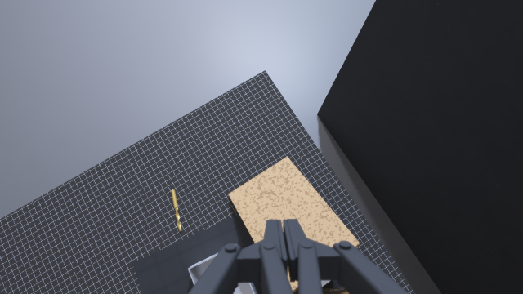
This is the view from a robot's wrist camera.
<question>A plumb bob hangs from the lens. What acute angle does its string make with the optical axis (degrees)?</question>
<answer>around 13°</answer>
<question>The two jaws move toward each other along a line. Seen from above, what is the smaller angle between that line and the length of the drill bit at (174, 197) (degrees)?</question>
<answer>around 77°</answer>
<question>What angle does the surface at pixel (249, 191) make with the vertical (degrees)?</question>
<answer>around 61°</answer>
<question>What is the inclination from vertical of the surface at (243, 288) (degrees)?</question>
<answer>around 90°</answer>
